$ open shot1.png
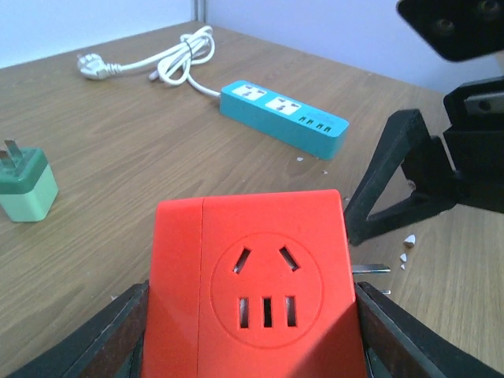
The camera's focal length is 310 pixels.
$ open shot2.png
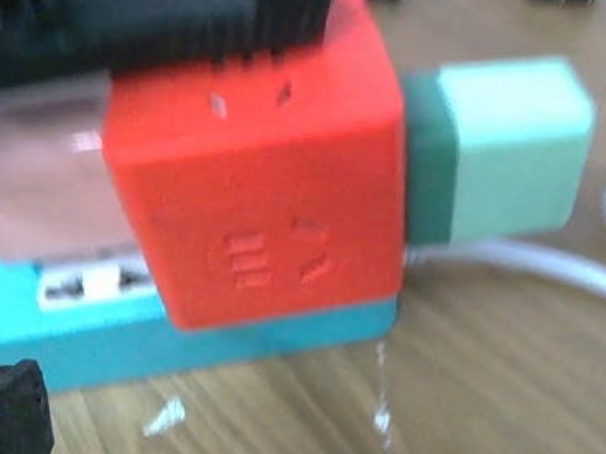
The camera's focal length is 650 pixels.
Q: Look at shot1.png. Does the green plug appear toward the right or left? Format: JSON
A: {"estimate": "left"}
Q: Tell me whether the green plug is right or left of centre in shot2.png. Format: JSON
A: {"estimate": "right"}
